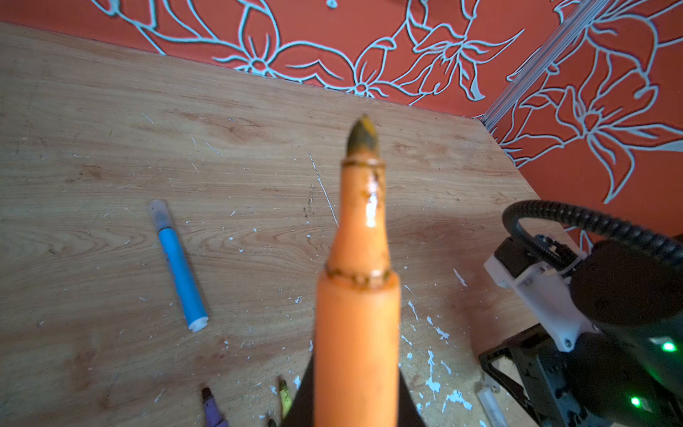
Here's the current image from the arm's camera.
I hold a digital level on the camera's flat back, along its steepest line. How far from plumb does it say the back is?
50 deg

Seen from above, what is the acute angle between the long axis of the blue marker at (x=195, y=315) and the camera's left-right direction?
55 deg

